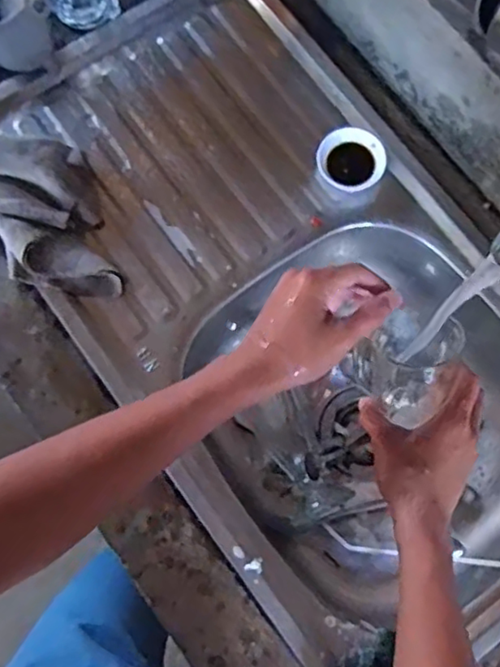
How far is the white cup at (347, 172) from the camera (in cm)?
66.5
